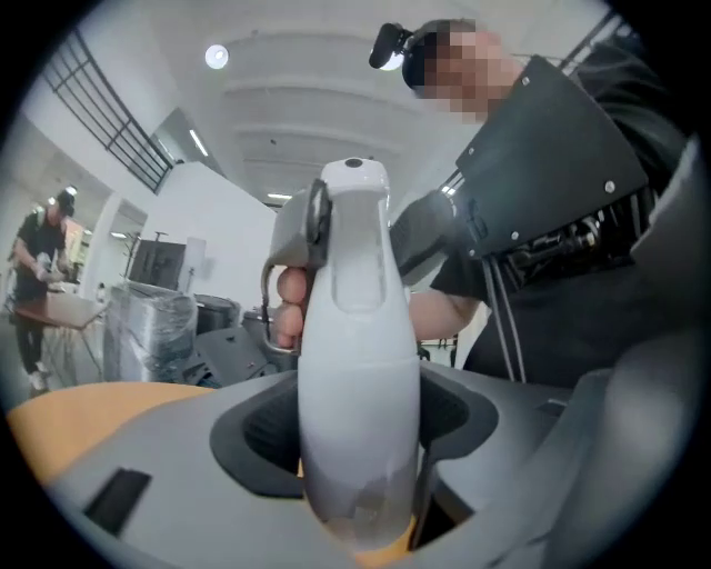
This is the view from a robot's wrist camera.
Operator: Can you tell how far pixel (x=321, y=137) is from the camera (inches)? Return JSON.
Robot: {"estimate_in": 208.8}
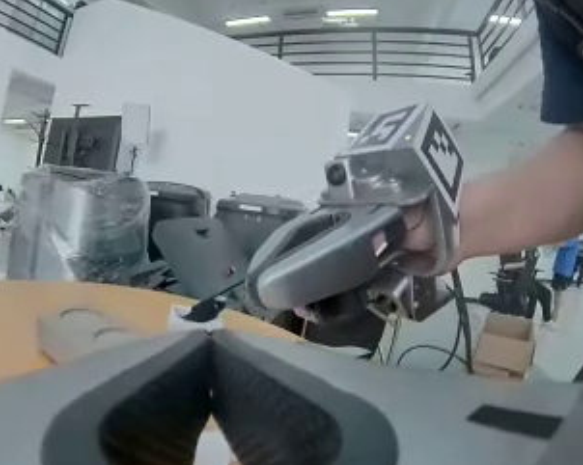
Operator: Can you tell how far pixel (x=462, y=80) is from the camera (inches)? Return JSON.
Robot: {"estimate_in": 203.3}
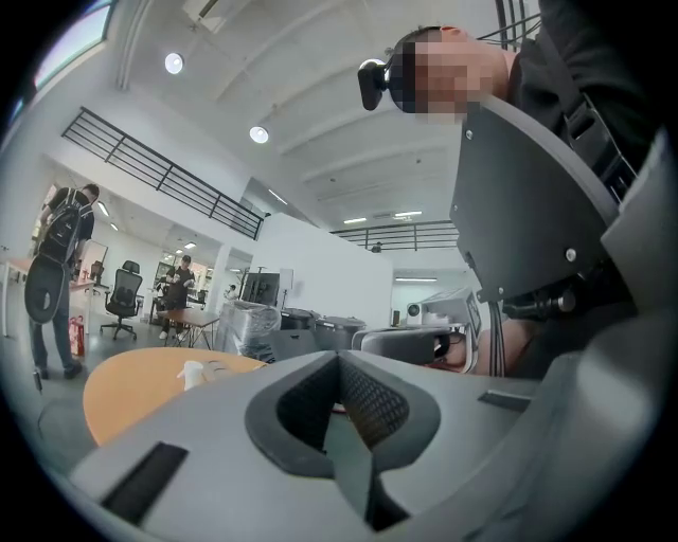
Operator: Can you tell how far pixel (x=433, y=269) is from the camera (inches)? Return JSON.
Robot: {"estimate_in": 188.9}
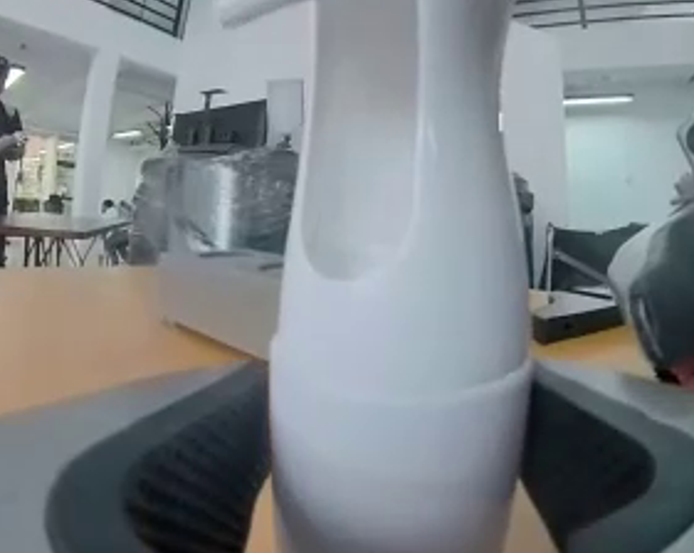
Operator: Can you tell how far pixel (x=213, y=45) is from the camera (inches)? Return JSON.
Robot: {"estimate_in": 182.7}
